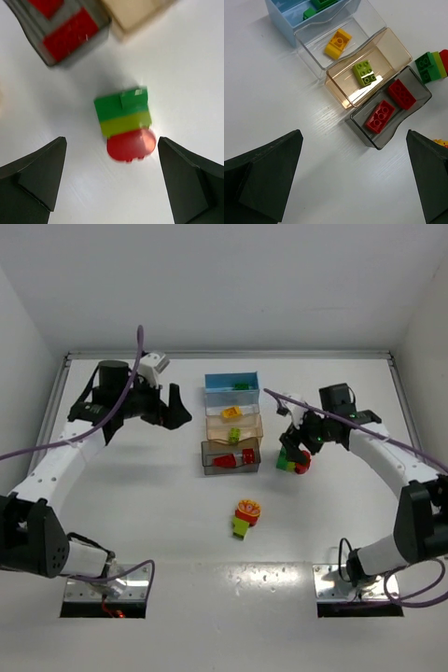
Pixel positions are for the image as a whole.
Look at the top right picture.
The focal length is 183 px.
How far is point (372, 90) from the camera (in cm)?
39.3
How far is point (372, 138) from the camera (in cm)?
37.7
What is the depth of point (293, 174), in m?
0.132
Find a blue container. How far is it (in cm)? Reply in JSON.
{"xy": [280, 18], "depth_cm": 29.9}
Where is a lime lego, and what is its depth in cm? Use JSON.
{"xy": [364, 74], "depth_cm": 37.2}
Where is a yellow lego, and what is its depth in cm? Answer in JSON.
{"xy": [337, 43], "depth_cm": 36.2}
